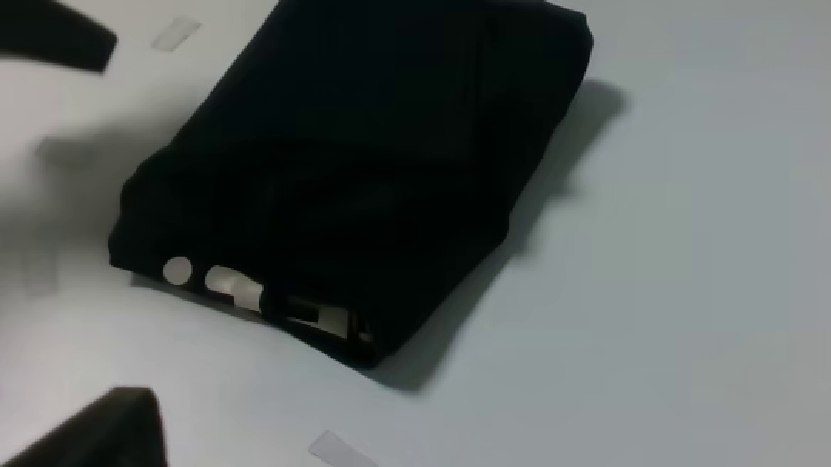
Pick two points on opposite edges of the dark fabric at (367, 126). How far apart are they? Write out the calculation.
Actual size: about 16.7 cm
Edges: (256, 35), (503, 237)
Apparent size = sqrt((503 - 256)^2 + (237 - 35)^2) = 319 px
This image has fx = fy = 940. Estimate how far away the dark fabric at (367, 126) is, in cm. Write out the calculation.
Depth = focal length * actual size / apparent size = 940 * 16.7 / 319 = 49.2 cm
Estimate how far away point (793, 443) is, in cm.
40.8
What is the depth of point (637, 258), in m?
0.470
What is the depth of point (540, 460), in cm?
40.1
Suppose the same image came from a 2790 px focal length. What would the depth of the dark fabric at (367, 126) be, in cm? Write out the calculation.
Depth = focal length * actual size / apparent size = 2790 * 16.7 / 319 = 146.1 cm
